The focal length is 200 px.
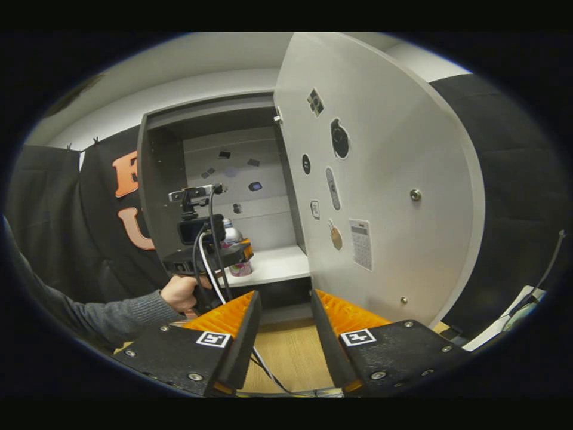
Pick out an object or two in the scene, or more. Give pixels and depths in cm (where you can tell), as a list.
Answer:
- counter (287, 358): 45.1 cm
- door (377, 179)

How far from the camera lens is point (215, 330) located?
0.266 feet

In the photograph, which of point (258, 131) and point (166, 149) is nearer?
point (166, 149)

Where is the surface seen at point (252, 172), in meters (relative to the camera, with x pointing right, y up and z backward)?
(-0.154, 0.219, -0.827)

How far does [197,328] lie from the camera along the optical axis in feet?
0.263

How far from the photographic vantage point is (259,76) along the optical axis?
3.619 ft

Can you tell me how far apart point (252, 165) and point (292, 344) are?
2.765ft

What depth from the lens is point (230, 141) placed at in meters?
0.771

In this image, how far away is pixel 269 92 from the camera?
426 mm

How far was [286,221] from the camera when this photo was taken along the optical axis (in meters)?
0.911

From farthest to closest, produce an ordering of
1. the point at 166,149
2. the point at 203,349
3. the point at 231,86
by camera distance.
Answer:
the point at 231,86, the point at 166,149, the point at 203,349

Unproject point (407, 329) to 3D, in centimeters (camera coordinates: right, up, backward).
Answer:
(6.1, -6.4, -6.3)

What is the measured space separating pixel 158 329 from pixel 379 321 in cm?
12.3

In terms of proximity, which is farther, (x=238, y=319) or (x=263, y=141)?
(x=263, y=141)

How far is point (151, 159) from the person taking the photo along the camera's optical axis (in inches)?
16.07

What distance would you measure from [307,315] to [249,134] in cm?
90.2

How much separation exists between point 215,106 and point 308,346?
0.895m

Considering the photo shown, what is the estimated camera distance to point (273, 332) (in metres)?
0.599
